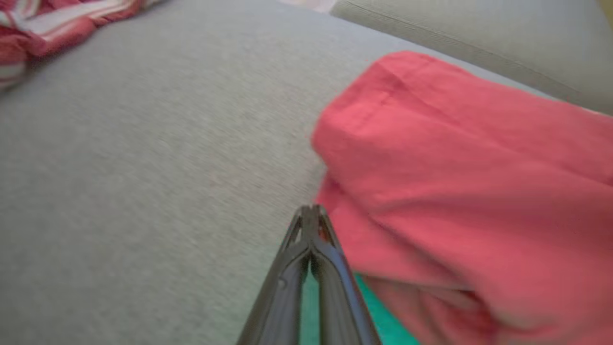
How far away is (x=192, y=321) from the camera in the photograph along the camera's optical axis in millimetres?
105

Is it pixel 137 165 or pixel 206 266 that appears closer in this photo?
pixel 206 266

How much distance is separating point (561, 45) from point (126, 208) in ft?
2.042

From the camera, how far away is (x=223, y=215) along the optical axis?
0.431ft

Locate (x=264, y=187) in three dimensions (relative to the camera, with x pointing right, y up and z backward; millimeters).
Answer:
(-26, 3, -141)

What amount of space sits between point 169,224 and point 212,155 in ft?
0.164

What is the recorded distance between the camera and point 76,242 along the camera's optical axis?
12.2 centimetres

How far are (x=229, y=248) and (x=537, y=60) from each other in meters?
0.518

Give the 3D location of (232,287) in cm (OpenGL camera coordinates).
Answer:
(-3.6, -4.6, -11.2)

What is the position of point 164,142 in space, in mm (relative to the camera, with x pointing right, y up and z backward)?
(-95, 34, -156)

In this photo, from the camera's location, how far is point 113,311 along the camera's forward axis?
0.106 m

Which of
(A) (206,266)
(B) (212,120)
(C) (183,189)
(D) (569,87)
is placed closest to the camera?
(A) (206,266)

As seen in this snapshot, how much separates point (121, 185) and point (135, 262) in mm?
54

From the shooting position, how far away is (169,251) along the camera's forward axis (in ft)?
0.397

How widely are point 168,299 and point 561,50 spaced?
609 millimetres

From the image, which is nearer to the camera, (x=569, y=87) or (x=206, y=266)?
(x=206, y=266)

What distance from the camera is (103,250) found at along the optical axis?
0.394ft

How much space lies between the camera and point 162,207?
0.436ft

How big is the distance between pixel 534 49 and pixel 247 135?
485mm

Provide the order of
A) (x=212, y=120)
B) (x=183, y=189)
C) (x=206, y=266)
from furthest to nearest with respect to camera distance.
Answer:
(x=212, y=120), (x=183, y=189), (x=206, y=266)

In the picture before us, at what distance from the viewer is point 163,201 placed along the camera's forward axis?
0.443 ft

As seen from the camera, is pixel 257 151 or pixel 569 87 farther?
pixel 569 87

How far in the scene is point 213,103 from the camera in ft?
0.577
